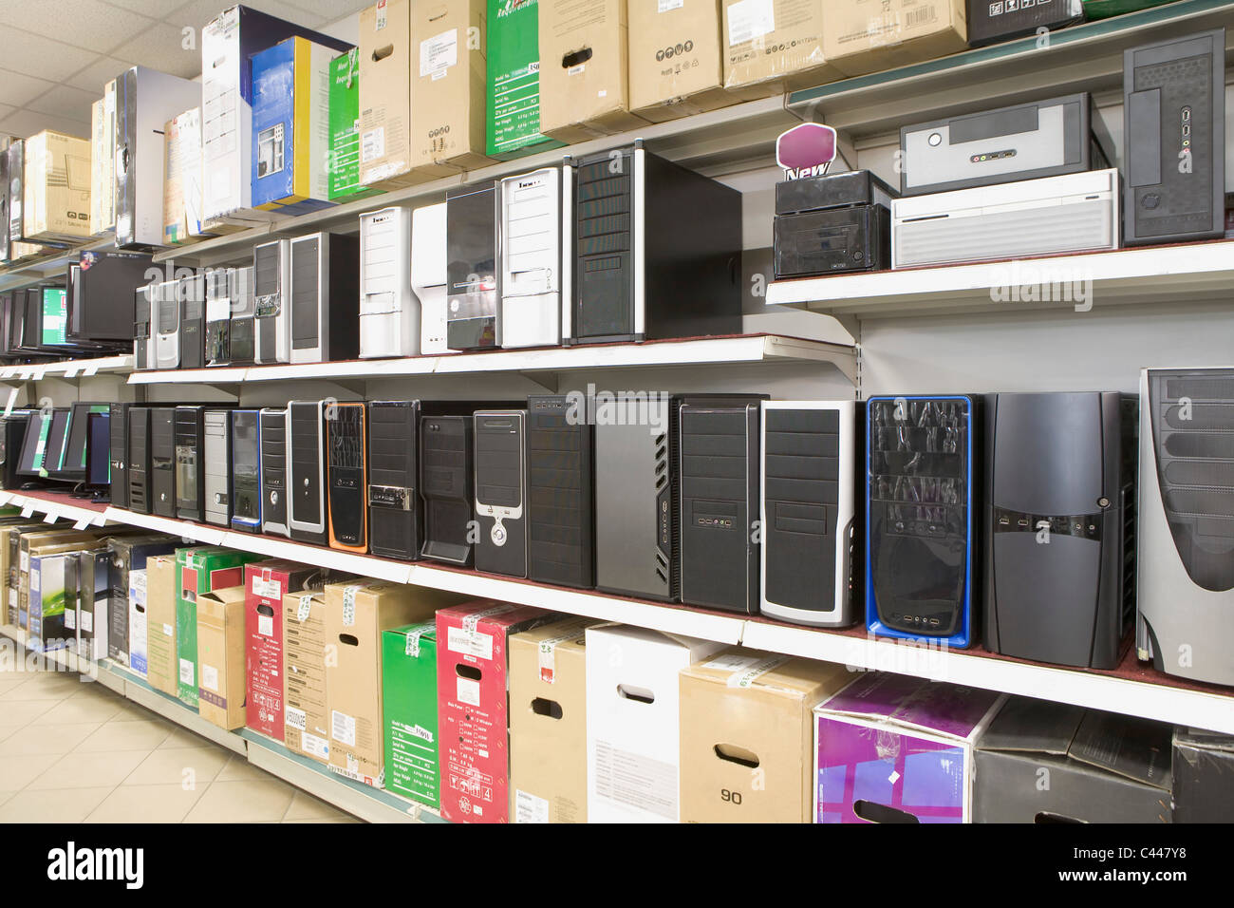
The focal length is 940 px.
Guess the length of the tower case with blue trim at (x=922, y=518). Answer in centimeters. 41 cm
What is the real-world size of the computer tower case at (x=1060, y=525) at its longest in centimeters? 42 cm
Please tell me how long the brown cardboard box at (x=365, y=665) is. Answer in centimeters. 51 cm
